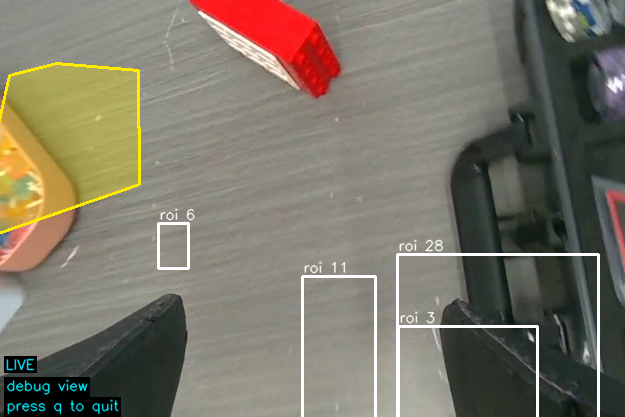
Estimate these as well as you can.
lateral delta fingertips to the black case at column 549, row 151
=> right by 13.5 centimetres
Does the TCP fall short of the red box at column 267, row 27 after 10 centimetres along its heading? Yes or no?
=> yes
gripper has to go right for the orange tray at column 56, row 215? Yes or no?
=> no
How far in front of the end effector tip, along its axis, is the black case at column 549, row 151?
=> 14.9 centimetres
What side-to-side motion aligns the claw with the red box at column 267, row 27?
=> left by 3.2 centimetres
